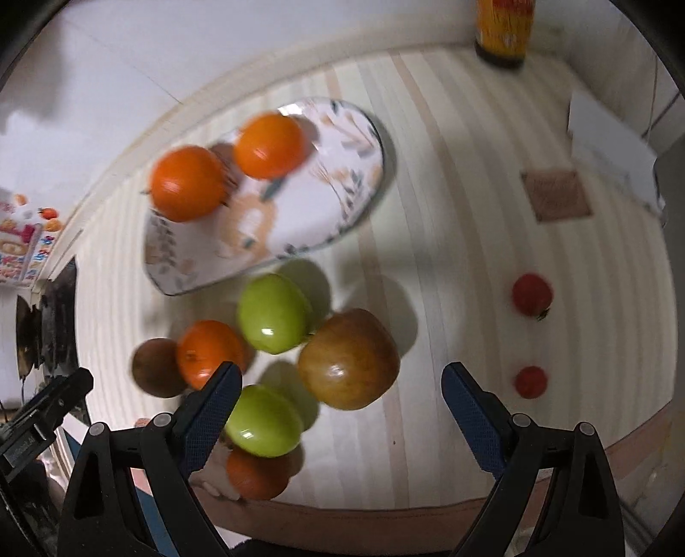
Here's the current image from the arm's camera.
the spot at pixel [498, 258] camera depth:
0.171 metres
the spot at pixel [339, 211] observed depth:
0.195 metres
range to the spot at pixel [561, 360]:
0.147 metres
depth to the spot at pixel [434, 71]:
0.198 metres
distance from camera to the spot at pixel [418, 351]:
0.180 metres
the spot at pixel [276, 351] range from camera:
0.169 metres
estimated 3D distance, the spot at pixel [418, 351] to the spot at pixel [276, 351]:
0.099 metres
